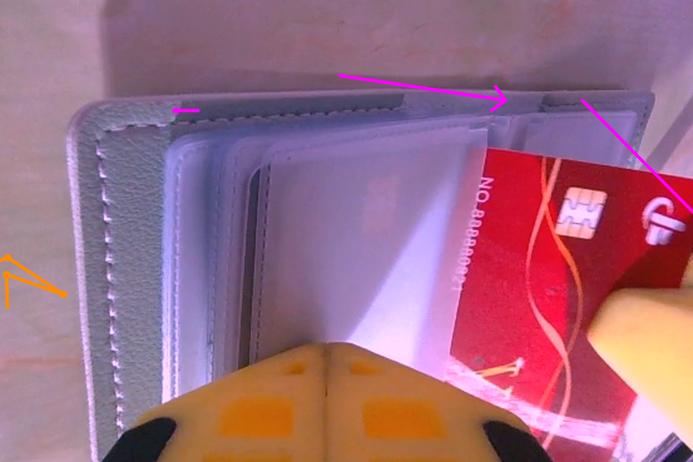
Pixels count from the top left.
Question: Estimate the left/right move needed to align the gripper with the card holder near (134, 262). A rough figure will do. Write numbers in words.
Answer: three centimetres to the left

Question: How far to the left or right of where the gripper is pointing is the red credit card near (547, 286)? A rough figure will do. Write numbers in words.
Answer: five centimetres to the right

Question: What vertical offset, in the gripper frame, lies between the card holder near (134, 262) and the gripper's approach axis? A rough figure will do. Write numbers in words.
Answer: three centimetres up

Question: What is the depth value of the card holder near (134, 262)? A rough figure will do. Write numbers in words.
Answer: seven centimetres

